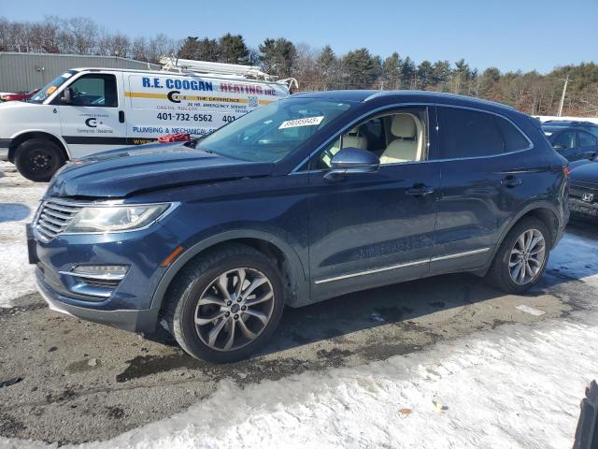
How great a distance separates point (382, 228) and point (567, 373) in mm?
1622

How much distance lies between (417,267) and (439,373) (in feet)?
3.18

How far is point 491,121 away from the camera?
4391mm

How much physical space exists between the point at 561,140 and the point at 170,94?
8.57 metres

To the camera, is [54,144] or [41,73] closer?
[54,144]

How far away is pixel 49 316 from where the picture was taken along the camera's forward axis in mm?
3658

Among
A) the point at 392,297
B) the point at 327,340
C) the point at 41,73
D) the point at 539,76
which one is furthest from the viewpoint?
the point at 539,76

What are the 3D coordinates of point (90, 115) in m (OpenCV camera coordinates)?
(-3.83, -2.00, 8.63)

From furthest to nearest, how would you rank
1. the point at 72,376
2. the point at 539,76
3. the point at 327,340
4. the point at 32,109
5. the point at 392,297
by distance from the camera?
the point at 539,76 > the point at 32,109 > the point at 392,297 > the point at 327,340 > the point at 72,376

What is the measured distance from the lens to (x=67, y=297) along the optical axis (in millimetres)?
2848

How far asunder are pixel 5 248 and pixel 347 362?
3.91m

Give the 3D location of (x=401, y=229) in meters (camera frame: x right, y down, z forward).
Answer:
(0.80, 0.04, 3.69)

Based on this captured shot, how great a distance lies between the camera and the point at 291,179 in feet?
10.5

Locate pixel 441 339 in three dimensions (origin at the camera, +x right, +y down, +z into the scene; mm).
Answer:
(1117, 897, 3691)

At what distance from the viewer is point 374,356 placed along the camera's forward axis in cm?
335

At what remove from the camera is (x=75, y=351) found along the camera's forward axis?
320 cm

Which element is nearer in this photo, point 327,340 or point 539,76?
point 327,340

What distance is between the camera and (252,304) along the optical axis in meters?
3.17

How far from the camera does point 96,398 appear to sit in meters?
2.72

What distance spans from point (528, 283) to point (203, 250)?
11.4 feet

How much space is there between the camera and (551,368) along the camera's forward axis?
11.0 feet

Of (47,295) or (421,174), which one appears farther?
(421,174)

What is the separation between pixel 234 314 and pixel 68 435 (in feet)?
3.73
